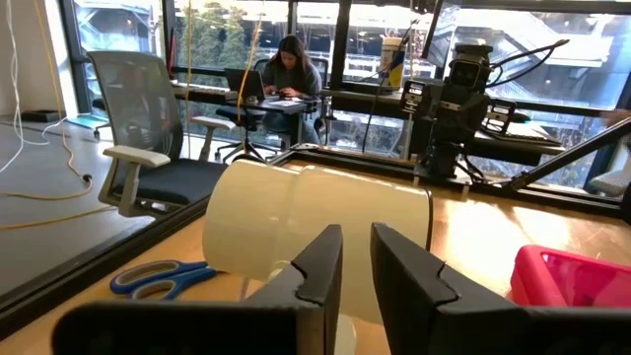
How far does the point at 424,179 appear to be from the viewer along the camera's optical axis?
717 millimetres

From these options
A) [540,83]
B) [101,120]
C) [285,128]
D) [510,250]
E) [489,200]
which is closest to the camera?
[510,250]

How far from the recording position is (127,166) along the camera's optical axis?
1294 mm

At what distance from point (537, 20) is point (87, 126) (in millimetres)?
4611

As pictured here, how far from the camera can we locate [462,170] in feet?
2.324

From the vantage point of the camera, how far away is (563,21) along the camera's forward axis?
274.9cm

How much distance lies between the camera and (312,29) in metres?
3.012

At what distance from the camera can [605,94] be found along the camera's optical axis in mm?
2803

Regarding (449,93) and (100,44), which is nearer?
(449,93)

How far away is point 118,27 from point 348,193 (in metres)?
4.167

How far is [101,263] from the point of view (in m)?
0.334

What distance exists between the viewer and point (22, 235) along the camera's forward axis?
177.3cm

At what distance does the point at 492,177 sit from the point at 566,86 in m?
2.945

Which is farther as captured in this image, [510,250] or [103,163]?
[103,163]

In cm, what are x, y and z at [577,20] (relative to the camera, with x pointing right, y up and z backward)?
(223.2, 138.8, -272.5)

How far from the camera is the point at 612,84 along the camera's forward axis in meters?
2.771

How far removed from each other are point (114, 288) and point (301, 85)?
8.150 feet

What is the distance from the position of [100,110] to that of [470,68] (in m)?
4.208

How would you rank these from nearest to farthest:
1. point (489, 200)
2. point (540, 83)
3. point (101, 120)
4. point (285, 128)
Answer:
1. point (489, 200)
2. point (285, 128)
3. point (540, 83)
4. point (101, 120)

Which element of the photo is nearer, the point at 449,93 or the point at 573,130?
the point at 449,93

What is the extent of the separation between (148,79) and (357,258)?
67.47 inches

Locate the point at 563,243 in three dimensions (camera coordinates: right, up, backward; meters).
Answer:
(0.402, -0.102, -0.518)

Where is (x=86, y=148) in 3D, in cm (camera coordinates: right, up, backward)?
(-228.4, 32.3, -310.9)
